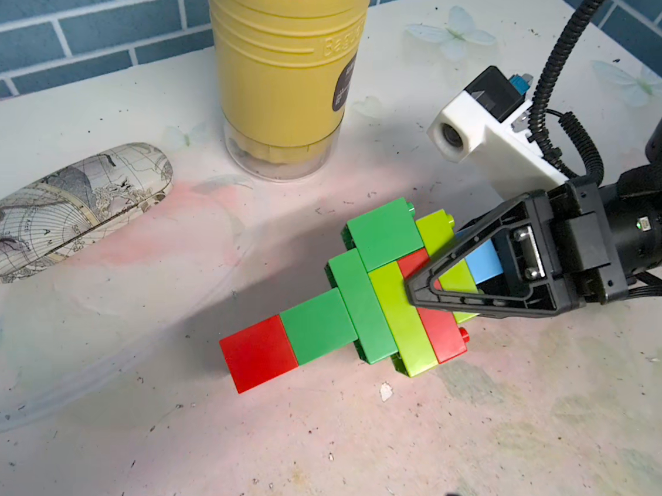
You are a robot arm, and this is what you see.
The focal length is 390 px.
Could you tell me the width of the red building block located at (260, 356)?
3.6 centimetres.
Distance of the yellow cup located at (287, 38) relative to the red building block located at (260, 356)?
18.7 centimetres.
